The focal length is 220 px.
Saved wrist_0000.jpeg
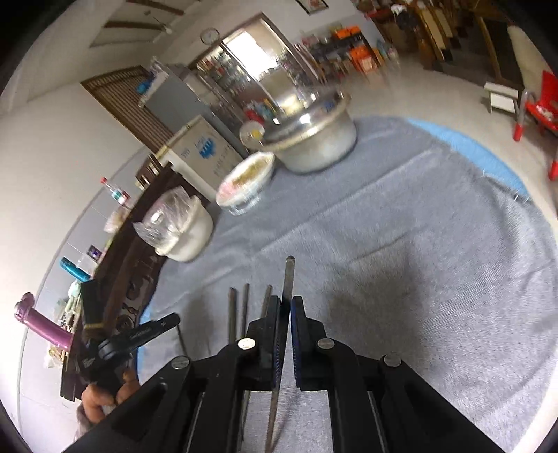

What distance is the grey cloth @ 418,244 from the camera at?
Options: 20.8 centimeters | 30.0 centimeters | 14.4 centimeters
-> 20.8 centimeters
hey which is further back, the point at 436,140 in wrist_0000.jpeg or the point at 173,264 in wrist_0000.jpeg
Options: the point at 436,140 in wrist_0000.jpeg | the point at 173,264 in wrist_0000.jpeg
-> the point at 173,264 in wrist_0000.jpeg
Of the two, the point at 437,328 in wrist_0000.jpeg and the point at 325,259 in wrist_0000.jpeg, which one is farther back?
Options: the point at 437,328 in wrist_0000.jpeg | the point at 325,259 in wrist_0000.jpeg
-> the point at 325,259 in wrist_0000.jpeg
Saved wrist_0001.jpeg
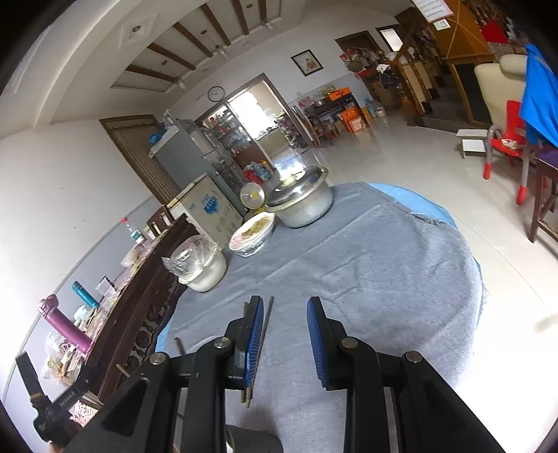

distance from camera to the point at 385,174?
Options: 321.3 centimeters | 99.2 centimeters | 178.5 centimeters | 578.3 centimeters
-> 178.5 centimeters
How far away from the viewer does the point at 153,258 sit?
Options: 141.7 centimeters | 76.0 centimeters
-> 76.0 centimeters
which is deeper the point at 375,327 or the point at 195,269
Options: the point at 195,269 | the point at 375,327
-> the point at 195,269
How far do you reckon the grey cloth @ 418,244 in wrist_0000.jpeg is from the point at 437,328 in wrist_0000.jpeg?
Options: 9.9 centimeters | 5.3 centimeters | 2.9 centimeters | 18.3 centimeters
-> 9.9 centimeters
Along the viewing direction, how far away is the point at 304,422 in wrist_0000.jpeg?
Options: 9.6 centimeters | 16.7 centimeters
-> 16.7 centimeters
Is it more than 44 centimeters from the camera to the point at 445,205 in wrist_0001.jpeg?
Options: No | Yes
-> Yes
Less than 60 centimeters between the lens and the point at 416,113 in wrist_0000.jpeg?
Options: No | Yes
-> No
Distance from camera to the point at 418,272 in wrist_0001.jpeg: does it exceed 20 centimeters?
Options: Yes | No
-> Yes
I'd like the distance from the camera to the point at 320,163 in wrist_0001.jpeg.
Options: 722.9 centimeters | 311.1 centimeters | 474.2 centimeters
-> 311.1 centimeters
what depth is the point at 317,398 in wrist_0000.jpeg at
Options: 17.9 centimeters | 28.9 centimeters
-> 17.9 centimeters
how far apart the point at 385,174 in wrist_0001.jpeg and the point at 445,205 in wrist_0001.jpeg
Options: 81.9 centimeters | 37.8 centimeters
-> 81.9 centimeters
